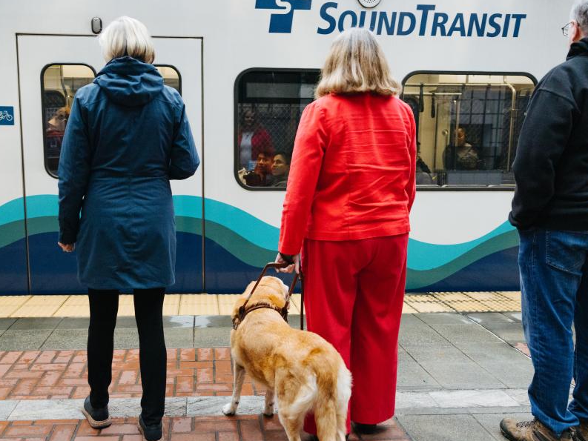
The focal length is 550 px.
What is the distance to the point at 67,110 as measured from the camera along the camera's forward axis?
4915mm

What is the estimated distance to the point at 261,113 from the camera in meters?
5.13

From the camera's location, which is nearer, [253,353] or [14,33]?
[253,353]

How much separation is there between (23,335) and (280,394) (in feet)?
8.95

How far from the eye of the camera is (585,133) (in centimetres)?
252

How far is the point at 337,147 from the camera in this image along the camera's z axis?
2607mm

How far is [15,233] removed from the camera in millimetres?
4971

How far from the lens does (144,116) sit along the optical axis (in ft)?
8.32

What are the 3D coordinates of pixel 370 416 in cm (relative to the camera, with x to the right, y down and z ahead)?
(39, 100, 283)

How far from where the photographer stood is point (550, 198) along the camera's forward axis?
8.46 feet

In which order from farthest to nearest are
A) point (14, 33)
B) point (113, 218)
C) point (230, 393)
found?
point (14, 33)
point (230, 393)
point (113, 218)

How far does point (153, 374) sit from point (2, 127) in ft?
10.7

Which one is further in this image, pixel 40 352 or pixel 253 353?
pixel 40 352

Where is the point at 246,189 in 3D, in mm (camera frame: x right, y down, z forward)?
(-447, -293, 5174)

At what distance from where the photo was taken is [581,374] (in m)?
2.80

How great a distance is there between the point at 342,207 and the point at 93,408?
168cm

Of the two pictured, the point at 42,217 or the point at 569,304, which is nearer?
the point at 569,304

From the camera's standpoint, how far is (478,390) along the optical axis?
3.46 meters

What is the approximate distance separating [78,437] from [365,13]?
164 inches

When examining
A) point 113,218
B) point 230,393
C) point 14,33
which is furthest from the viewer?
point 14,33

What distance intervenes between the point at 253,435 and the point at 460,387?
142cm

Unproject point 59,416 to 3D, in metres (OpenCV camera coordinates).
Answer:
(-1.27, 1.07, 2.94)

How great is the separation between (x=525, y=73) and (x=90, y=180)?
4.41 meters
